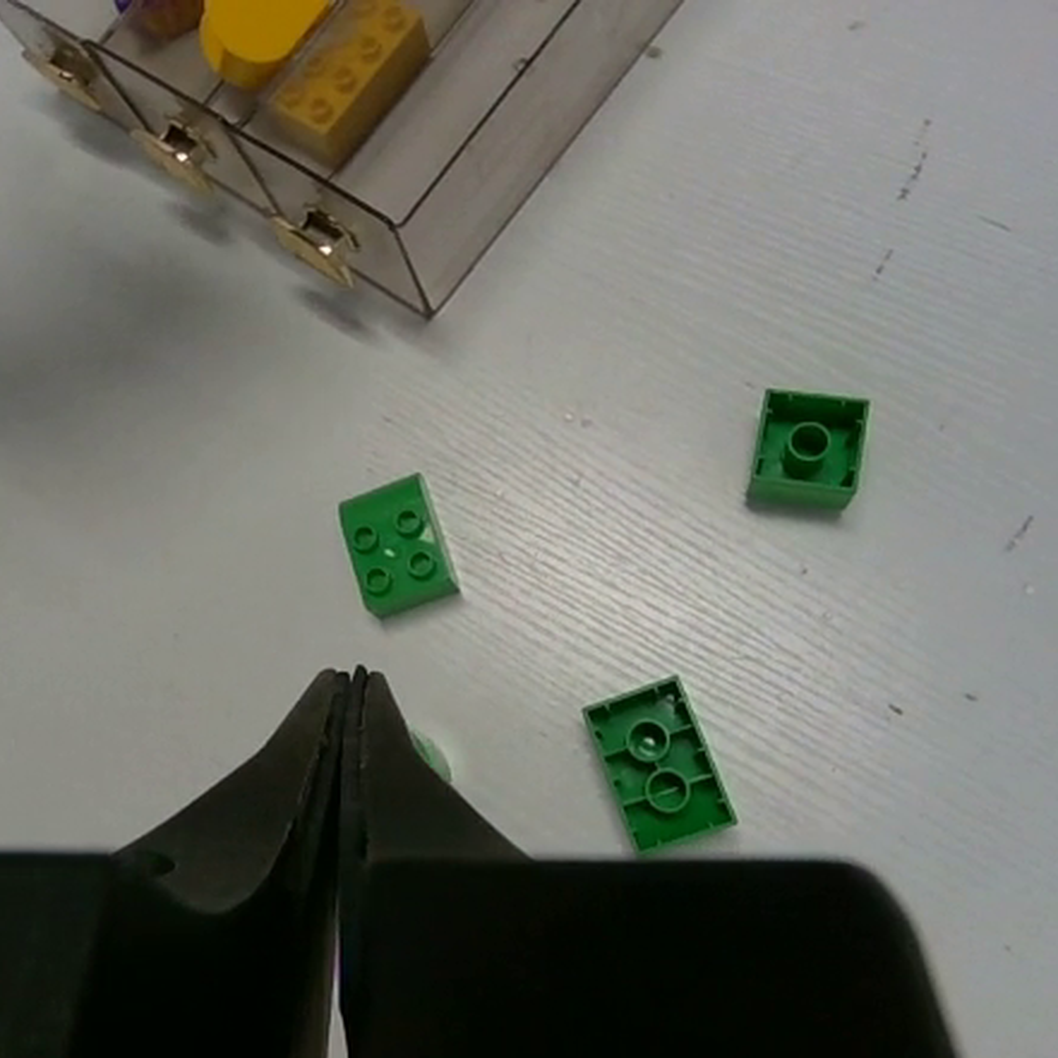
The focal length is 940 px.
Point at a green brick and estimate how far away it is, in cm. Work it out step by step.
Position in the image: (809, 449)
Edges: (802, 505), (814, 395)
Span in the image = sqrt((814 - 802)^2 + (505 - 395)^2) = 111 px
Real span: about 3.5 cm
Depth = focal length * real span / span in the image = 940 * 3.5 / 111 = 29.6 cm
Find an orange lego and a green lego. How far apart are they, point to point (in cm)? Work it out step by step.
Orange lego: pixel (368, 61), depth: about 37.5 cm
Green lego: pixel (660, 768), depth: about 28.5 cm
Offset in the image plane: about 28.2 cm
Depth offset = 37.5 - 28.5 = 9.0 cm
Straight-line distance = sqrt(offset in the image plane^2 + depth offset^2) = sqrt(28.2^2 + 9.0^2) = 29.6 cm
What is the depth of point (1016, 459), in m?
0.301
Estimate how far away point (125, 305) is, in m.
0.407
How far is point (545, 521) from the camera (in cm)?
33.6
